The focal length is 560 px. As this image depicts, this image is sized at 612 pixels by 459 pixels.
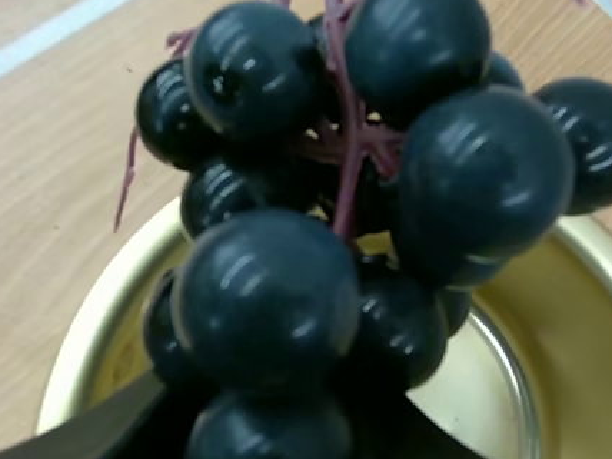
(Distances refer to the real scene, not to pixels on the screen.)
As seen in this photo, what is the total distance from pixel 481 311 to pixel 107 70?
183mm

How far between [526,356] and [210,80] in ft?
0.50

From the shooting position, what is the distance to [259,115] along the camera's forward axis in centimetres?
8.4

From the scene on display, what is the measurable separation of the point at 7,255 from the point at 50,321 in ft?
0.10

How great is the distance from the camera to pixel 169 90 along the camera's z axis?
9.3cm

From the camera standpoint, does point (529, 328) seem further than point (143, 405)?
Yes

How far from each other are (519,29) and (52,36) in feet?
0.68

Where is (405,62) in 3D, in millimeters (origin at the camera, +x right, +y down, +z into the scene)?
(14, -24, 78)

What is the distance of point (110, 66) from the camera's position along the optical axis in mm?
242

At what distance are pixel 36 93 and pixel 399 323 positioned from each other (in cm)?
21.1

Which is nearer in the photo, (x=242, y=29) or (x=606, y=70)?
(x=242, y=29)

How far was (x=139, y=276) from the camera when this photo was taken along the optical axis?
144mm

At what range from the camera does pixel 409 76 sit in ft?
0.26

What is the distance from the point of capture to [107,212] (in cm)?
22.4

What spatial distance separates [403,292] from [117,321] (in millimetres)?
83

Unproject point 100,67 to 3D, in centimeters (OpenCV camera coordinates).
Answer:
(-8.8, -7.0, 24.2)

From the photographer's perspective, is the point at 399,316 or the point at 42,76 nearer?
the point at 399,316

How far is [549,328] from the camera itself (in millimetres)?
168

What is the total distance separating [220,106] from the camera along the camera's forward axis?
0.08 m

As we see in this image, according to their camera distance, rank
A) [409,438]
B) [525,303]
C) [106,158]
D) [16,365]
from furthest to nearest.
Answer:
1. [106,158]
2. [16,365]
3. [525,303]
4. [409,438]

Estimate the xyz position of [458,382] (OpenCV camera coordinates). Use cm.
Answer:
(5.4, 5.4, 19.5)

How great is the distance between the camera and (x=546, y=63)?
238 mm

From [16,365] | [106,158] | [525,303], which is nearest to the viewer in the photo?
[525,303]
